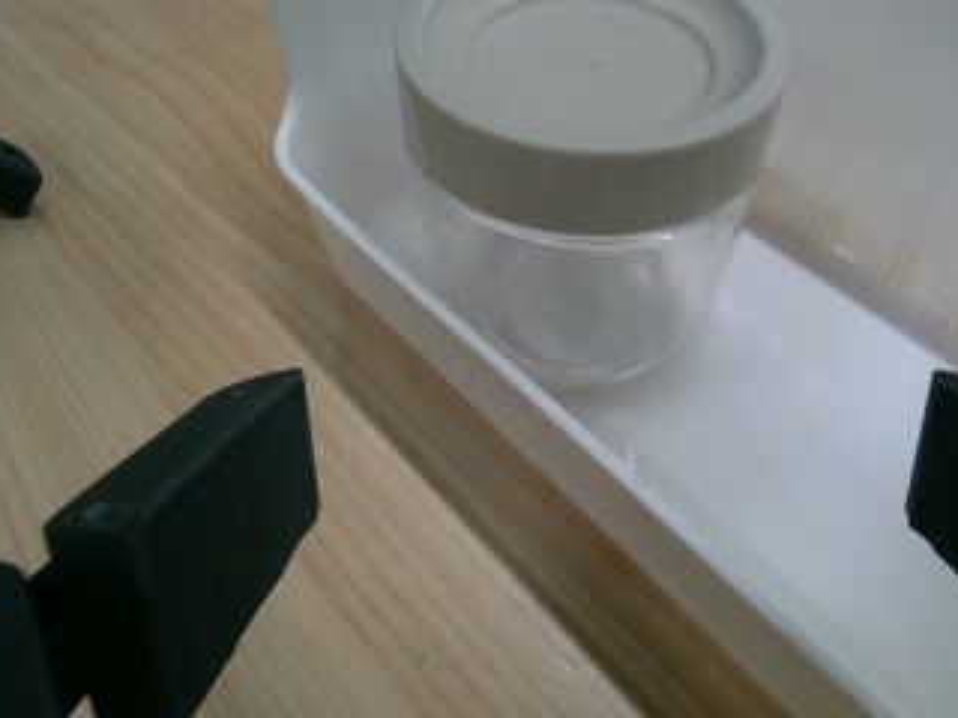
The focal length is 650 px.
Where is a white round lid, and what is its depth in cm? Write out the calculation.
Position in the image: (591, 106)
Endpoints: (405, 118), (770, 118)
Apparent span = 770 - 405 = 365 px
True span ≈ 6.7 cm
Depth = focal length × true span / apparent span = 650 × 6.7 / 365 = 11.9 cm
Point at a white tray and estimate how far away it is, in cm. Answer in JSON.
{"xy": [731, 459], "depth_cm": 17.4}
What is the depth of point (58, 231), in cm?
21.6
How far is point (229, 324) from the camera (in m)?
0.195
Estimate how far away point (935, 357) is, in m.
0.194
